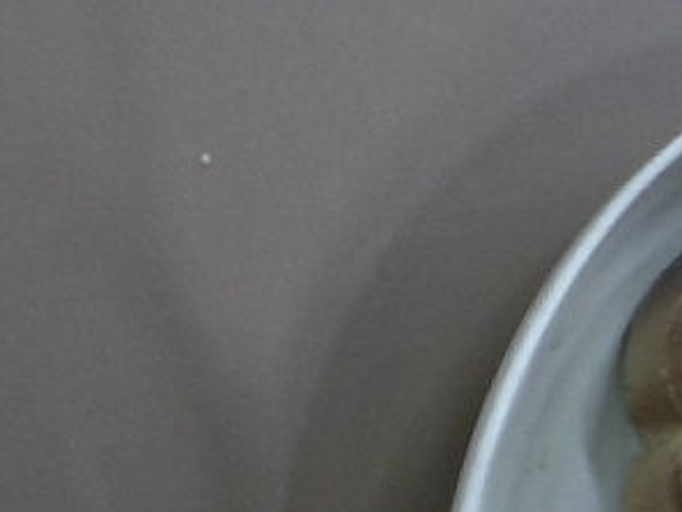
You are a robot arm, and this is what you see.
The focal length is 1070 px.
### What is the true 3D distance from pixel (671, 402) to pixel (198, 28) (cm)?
About 9.4 cm apart.

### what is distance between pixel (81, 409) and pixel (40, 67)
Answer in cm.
About 5.1 cm apart.

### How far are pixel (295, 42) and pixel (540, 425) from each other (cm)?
approx 7.4 cm

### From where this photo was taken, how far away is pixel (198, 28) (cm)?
About 16.7 cm from the camera.

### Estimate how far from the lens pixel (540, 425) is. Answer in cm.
Pixel (540, 425) sits about 17.3 cm away.

